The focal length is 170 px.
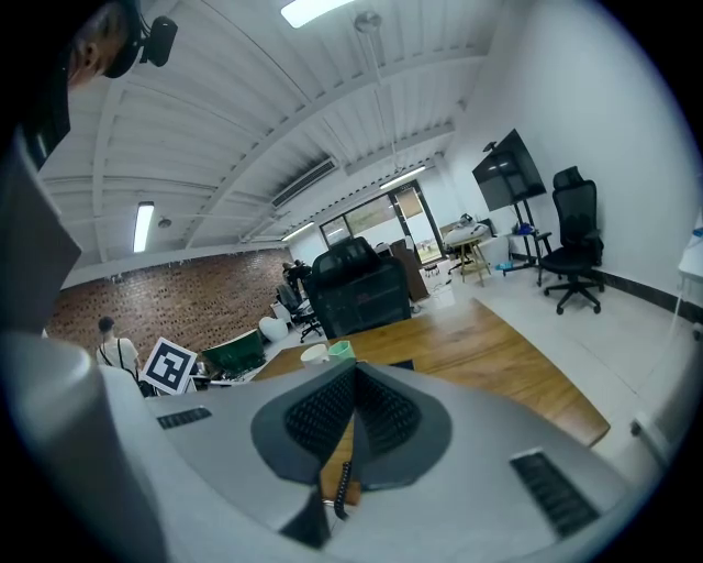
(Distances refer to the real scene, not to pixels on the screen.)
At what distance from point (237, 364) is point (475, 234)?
4144mm

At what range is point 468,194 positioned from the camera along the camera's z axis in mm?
2812

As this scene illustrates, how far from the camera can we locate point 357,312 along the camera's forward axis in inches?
29.19

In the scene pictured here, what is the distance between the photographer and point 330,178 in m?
2.52

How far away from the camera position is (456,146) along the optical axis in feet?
7.79

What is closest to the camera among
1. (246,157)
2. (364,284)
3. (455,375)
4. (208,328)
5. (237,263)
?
(455,375)

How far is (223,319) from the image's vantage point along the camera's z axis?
9.085 feet

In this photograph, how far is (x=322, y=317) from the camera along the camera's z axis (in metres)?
0.79

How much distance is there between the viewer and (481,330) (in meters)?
0.37

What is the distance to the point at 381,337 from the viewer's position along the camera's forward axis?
0.58 metres

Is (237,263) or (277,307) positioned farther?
(277,307)

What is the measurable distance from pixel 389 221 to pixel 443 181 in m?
1.67

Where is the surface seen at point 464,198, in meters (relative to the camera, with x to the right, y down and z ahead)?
(2.455, -1.792, 3.085)

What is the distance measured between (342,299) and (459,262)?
3.35 m

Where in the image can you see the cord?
[341, 486]

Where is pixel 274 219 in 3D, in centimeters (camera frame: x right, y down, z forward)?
(-168.3, -124.9, 317.4)

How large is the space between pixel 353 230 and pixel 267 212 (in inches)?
84.52

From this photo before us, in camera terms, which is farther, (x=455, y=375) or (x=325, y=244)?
(x=325, y=244)
